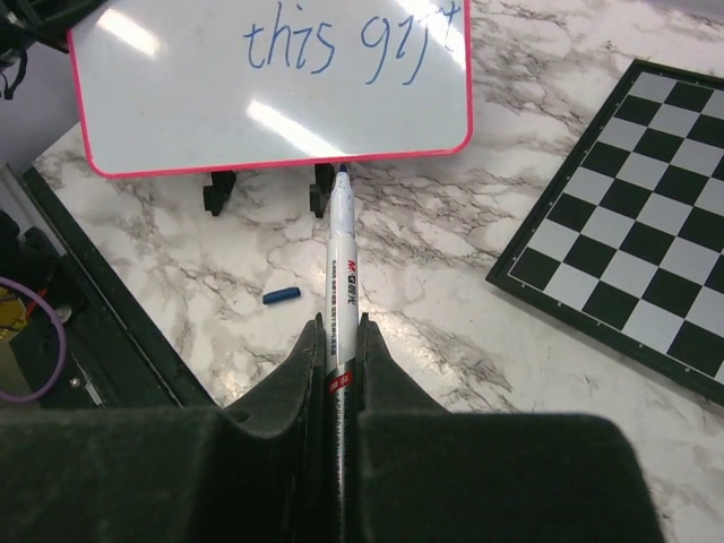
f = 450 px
Camera distance of the point at (632, 276)? (in cm)

39.0 cm or so.

Camera distance of the point at (189, 57)? (in cm)

44.7 cm or so.

Camera distance of the point at (80, 292)? (in cm)

57.9 cm or so.

Camera distance of the point at (391, 329)? (in cm)

44.9 cm or so.

Camera distance of the point at (403, 72)? (in cm)

42.4 cm or so.

Camera distance of the point at (545, 218)? (in cm)

43.5 cm or so.

